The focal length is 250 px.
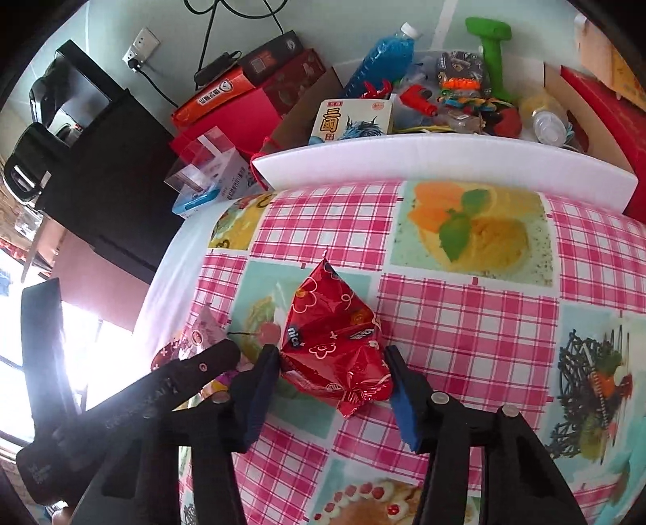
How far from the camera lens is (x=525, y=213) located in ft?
0.43

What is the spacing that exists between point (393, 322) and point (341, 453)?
91 mm

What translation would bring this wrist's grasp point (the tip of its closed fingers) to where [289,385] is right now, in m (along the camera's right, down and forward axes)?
(-0.028, 0.035, 0.036)

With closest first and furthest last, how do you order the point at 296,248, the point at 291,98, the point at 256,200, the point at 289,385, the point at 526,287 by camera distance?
1. the point at 526,287
2. the point at 289,385
3. the point at 296,248
4. the point at 256,200
5. the point at 291,98

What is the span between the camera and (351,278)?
17.2 cm

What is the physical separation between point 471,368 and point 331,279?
96 millimetres

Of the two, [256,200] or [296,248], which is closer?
[296,248]

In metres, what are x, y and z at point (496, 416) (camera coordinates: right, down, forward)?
(0.061, 0.047, 0.065)

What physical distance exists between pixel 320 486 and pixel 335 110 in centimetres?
40.0

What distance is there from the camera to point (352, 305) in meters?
0.12

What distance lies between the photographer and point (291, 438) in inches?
5.84

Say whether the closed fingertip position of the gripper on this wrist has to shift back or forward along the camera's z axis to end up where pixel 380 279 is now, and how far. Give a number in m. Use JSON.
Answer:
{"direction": "forward", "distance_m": 0.033}

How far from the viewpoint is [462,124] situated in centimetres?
20.8

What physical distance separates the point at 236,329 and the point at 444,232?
0.18m

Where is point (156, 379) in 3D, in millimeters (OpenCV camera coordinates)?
(-77, 43, 87)

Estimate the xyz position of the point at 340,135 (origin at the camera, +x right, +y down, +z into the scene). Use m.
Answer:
(0.017, -0.189, 0.275)

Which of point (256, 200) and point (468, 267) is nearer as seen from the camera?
point (468, 267)

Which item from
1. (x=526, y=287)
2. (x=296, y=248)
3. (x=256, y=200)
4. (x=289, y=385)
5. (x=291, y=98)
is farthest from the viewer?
(x=291, y=98)

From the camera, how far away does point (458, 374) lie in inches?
4.83

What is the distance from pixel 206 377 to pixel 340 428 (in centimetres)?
8.9

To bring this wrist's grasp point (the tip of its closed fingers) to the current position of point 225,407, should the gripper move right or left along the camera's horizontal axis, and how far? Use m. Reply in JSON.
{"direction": "left", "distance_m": 0.035}

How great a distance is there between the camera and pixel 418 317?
14.4 cm

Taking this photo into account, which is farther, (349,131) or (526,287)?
(349,131)

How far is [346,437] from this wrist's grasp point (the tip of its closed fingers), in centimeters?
6.1

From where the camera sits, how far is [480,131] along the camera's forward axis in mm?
208

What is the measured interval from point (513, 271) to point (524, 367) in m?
0.06

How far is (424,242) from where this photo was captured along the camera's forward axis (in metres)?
0.16
